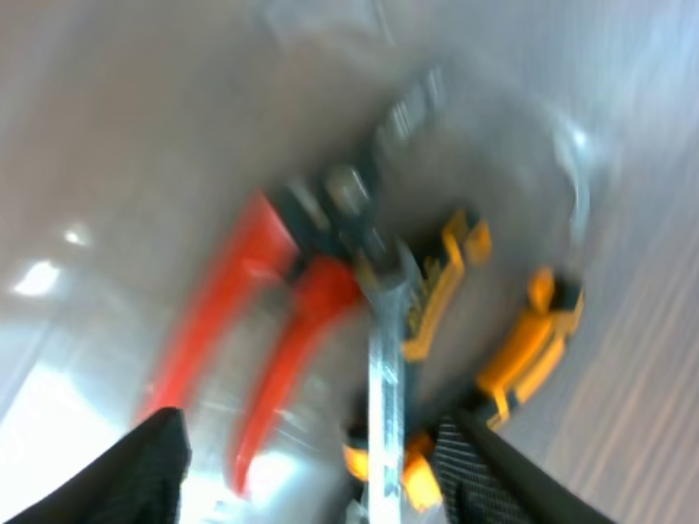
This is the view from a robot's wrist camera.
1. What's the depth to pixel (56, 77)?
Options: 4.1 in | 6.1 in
6.1 in
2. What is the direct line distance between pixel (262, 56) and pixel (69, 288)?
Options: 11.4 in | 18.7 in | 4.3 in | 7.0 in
4.3 in
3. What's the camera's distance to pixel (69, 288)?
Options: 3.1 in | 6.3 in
6.3 in
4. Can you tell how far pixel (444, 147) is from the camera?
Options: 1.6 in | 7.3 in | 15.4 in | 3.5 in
7.3 in
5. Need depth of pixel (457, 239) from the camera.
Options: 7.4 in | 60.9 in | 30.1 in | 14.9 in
7.4 in
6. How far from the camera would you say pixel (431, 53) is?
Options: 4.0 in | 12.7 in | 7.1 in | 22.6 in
7.1 in
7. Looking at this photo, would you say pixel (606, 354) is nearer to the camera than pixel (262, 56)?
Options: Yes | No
No
